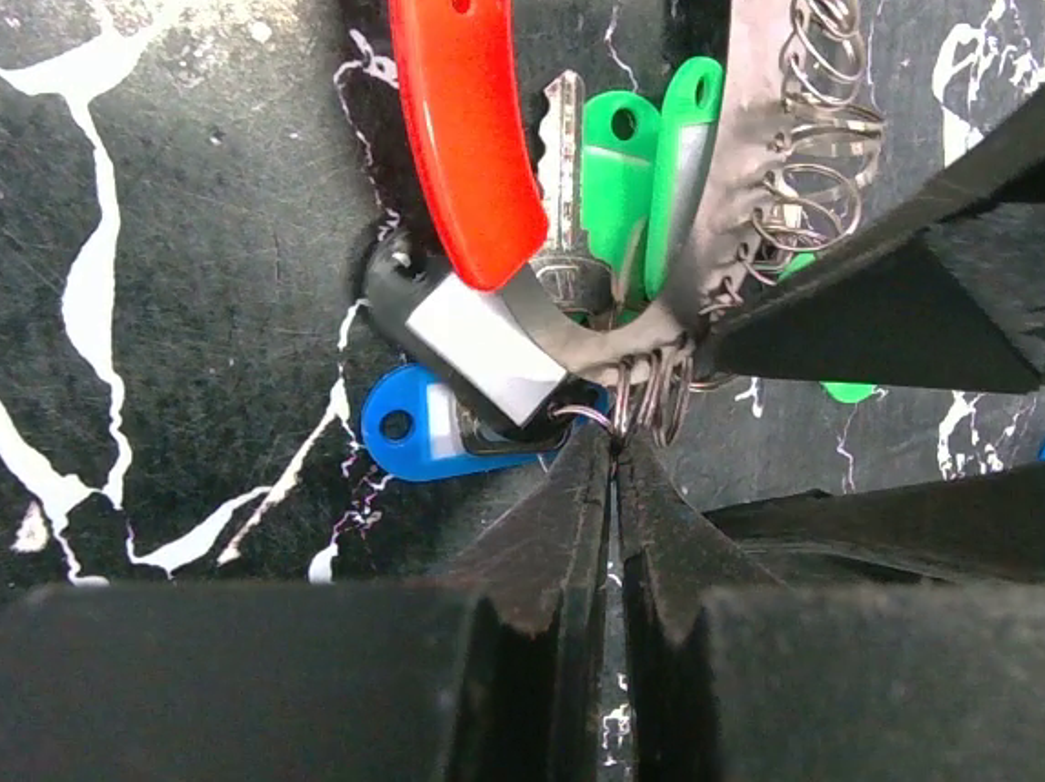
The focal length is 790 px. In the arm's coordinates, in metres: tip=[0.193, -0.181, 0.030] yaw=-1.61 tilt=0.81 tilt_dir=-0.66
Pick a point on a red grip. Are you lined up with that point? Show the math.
Red grip: pixel (458, 33)
Going straight down, the gripper lands at: (569, 420)
Gap right in the picture ≈ -0.031 m
Gap up in the picture ≈ 0.070 m
Picture right, in the arm's axes = (cos(yaw), sin(yaw)) = (cos(-1.61), sin(-1.61)) = (-0.039, -0.999)
Picture up, in the arm's axes = (-sin(yaw), cos(yaw)) = (0.999, -0.039)
Move = gap right * picture right + gap up * picture up = -0.031 * (-0.039, -0.999) + 0.070 * (0.999, -0.039) = (0.071, 0.028) m
New position = tip + move = (0.193, -0.181) + (0.071, 0.028) = (0.264, -0.153) m
Distance to move = sqrt(0.071^2 + 0.028^2) = 0.076 m
Lined up (within 0.02 m)? 0.076 >= 0.02, so no
